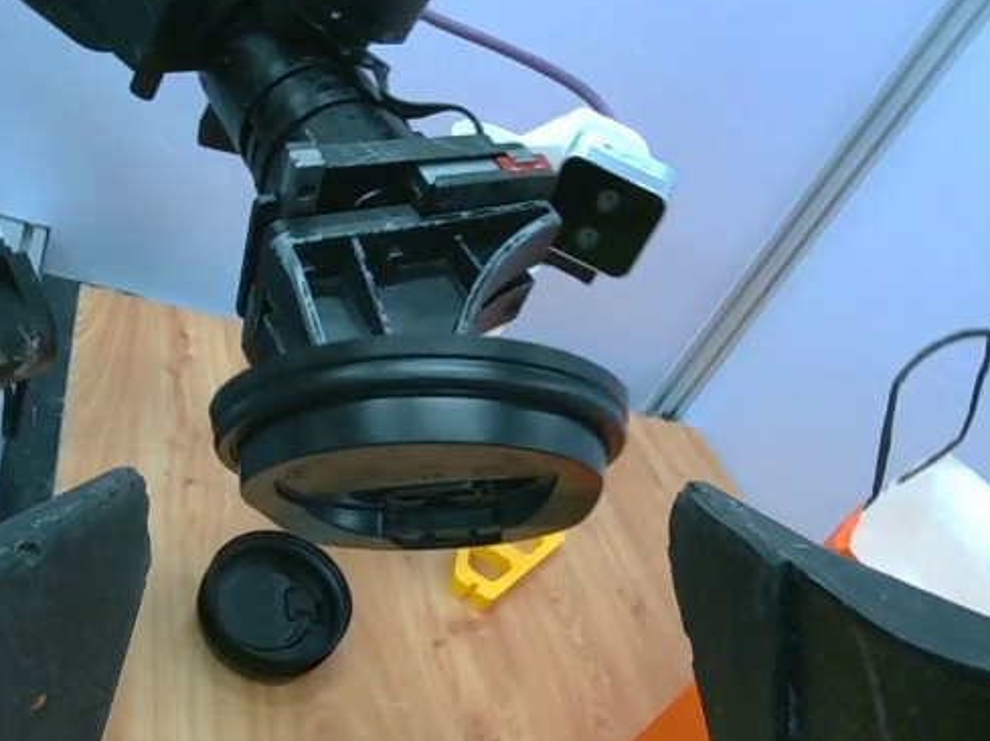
### Give the straight-line distance between the black lid seen at (276, 588) and the tool tip. [cm] Format: JSON
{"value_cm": 42}

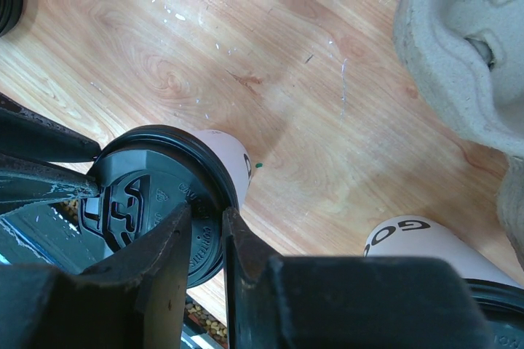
### Give the straight-line distance between the round black lid seen at (503, 301) and the tool tip. [cm] Format: JSON
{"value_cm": 12}

